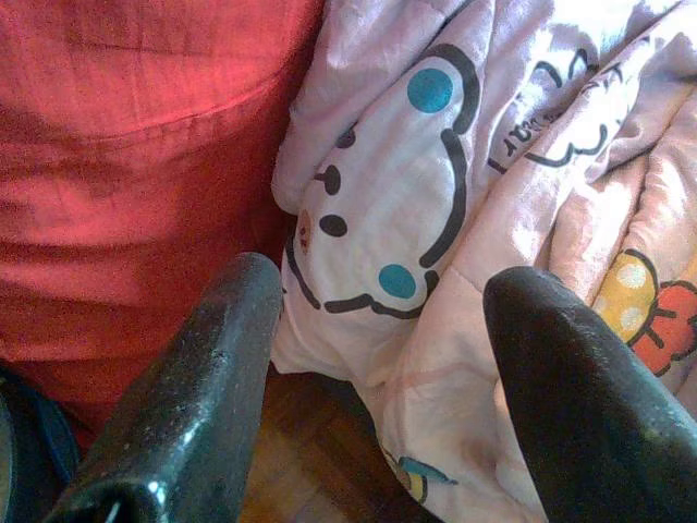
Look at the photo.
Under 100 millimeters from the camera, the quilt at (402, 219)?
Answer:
no
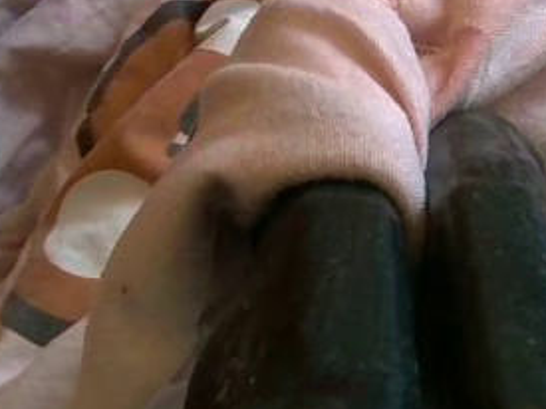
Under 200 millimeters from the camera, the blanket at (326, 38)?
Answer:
yes
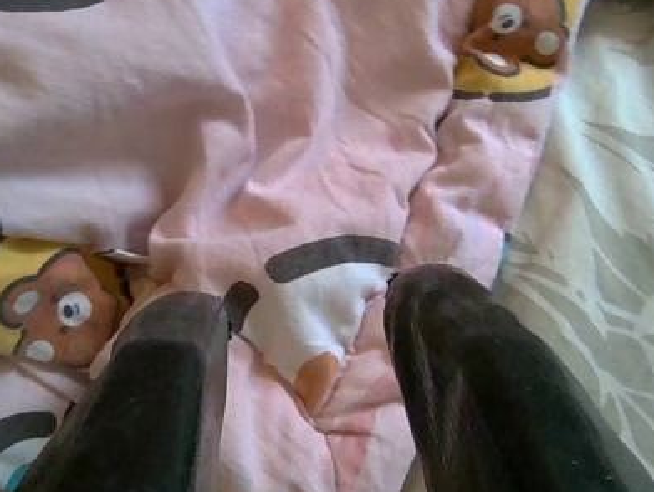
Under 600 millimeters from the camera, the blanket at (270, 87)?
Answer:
yes
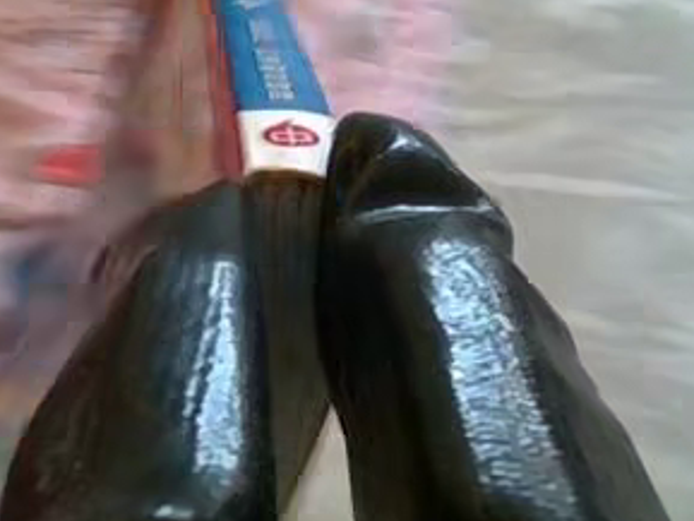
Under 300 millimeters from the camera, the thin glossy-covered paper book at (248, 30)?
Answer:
yes
